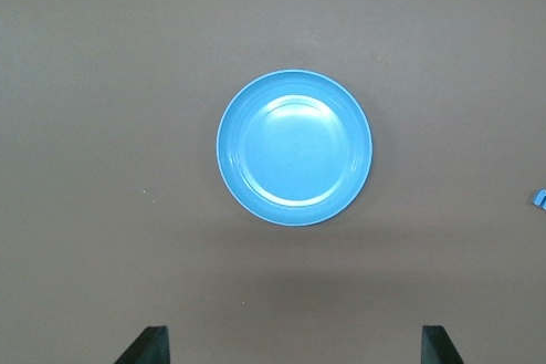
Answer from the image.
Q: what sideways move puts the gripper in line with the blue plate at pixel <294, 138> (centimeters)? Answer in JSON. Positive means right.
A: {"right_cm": -2.9}
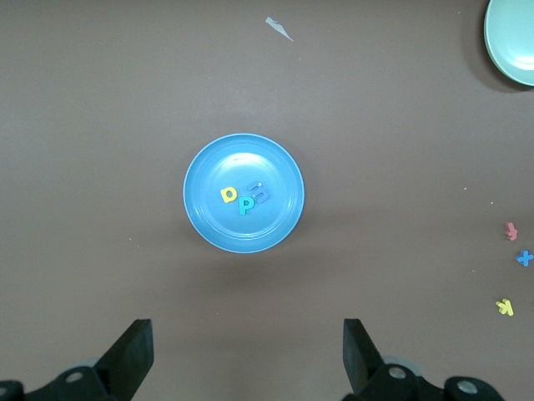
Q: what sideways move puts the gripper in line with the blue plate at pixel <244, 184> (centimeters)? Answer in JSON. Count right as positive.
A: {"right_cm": -3.3}
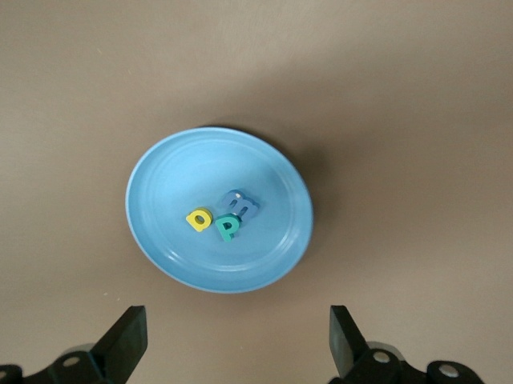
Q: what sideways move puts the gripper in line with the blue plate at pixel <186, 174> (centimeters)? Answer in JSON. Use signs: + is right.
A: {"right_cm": -6.7}
